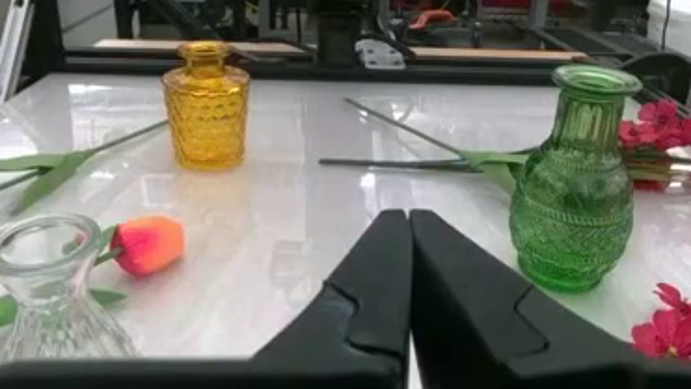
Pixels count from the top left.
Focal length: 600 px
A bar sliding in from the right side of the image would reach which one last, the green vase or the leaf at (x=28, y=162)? the leaf
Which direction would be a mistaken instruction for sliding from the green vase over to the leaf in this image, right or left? right
